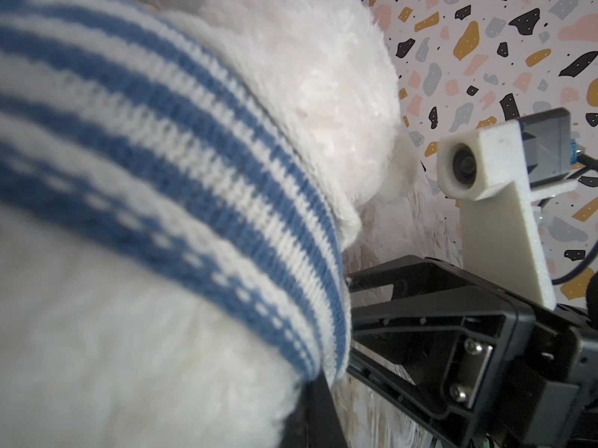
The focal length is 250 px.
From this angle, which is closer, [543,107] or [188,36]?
[188,36]

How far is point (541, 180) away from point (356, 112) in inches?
3.63

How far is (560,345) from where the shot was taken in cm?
9.3

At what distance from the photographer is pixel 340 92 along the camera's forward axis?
0.090 metres

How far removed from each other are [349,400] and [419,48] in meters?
0.674

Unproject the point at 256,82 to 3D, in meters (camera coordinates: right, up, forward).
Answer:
(-0.010, 0.032, 0.064)

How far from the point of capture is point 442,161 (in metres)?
0.142

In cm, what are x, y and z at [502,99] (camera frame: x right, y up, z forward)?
(40.7, 23.1, 50.3)

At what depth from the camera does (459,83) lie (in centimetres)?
54.0

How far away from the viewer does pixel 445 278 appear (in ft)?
0.460

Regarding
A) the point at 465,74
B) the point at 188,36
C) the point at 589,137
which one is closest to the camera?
the point at 188,36

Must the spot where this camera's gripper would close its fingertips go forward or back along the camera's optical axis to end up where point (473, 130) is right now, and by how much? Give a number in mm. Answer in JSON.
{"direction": "forward", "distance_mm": 28}

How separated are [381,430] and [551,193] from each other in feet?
0.603

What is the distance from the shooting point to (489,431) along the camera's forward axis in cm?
10.7

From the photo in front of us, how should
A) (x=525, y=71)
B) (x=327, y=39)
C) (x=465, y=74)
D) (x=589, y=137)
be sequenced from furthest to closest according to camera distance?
1. (x=465, y=74)
2. (x=525, y=71)
3. (x=589, y=137)
4. (x=327, y=39)

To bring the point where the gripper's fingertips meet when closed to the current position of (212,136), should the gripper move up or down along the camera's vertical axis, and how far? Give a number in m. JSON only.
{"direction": "up", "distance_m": 0.072}

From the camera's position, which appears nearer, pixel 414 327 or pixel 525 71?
pixel 414 327

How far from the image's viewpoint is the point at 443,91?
21.98 inches

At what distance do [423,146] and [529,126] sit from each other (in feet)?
1.768

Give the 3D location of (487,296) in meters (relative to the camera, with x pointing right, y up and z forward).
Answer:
(0.084, -0.030, 0.108)

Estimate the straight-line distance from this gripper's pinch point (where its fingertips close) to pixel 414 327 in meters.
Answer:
0.052

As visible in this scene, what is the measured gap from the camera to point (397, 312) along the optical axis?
0.106 metres

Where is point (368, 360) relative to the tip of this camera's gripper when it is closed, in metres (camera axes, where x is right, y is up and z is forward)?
(0.030, -0.004, 0.021)

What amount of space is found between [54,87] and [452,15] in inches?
28.27

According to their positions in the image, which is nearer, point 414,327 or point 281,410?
point 281,410

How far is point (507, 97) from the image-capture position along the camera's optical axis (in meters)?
0.498

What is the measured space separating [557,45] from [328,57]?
0.632m
